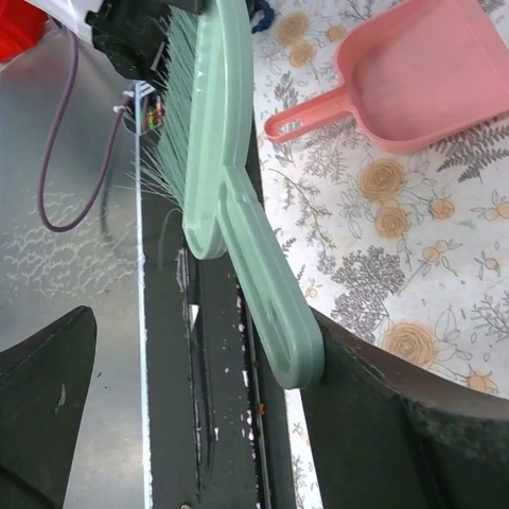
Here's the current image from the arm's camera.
To touch the pink dustpan at column 433, row 76 and then the green brush at column 195, row 172, should the gripper travel to the left or right?
a. right
b. left
b.
After flipping this image so left swaps with right, is the pink dustpan at column 433, row 76 on the right or left?
a. left
b. right
a.
Is `depth(the green brush at column 195, row 172) - depth(the pink dustpan at column 433, row 76)` negative or positive?
a. negative
b. positive
a.
If a function returns true when its first argument is farther from the camera, does `check(the green brush at column 195, row 172, the pink dustpan at column 433, row 76)` return true?
a. no
b. yes
a.
